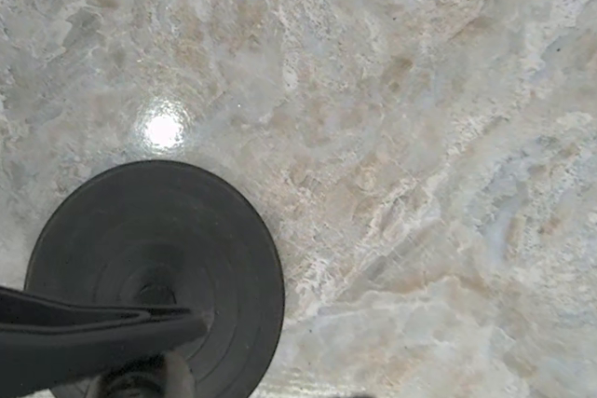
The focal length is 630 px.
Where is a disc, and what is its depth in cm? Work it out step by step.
Position in the image: (158, 235)
Edge pixels: (68, 196), (278, 341)
Span in pixels = sqrt((278 - 68)^2 + (341 - 196)^2) = 255 px
True span: about 11.3 cm
Distance = focal length * true span / span in pixels = 630 * 11.3 / 255 = 27.9 cm
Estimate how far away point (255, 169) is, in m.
0.293
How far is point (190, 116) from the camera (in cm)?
29.2
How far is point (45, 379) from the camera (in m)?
0.124
